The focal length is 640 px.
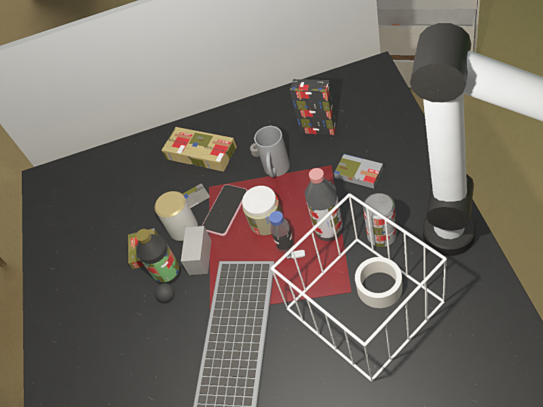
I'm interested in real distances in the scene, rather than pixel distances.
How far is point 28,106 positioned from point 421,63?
3.908 ft

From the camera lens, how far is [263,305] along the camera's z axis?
138.3 centimetres

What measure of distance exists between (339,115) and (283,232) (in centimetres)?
43.5

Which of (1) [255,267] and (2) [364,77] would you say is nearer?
(1) [255,267]

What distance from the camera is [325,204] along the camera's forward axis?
135.0 cm

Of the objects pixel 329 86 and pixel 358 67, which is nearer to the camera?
pixel 329 86

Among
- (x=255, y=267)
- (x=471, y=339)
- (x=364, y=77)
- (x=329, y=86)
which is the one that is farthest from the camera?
(x=364, y=77)

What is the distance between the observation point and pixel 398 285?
131.6 centimetres

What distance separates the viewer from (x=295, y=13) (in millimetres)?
1745

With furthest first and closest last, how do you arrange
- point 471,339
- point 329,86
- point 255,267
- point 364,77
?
point 364,77
point 329,86
point 255,267
point 471,339

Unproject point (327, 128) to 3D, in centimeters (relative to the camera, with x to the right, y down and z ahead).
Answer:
(14.3, -19.1, 163.3)

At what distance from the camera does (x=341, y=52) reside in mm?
1890

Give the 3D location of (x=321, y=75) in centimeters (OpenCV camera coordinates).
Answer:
(13.9, -35.6, 178.4)

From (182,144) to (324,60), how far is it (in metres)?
0.52

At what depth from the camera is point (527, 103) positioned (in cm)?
102.3

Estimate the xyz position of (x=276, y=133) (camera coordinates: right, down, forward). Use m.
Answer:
(0.012, -0.170, 1.565)

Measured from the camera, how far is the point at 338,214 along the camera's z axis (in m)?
1.41

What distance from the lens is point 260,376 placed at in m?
1.30

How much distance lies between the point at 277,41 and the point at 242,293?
764 mm

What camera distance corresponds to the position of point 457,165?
1.18 metres

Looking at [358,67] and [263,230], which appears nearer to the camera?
[263,230]

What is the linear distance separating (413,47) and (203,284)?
1.75 m

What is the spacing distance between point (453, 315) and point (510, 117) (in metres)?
1.68
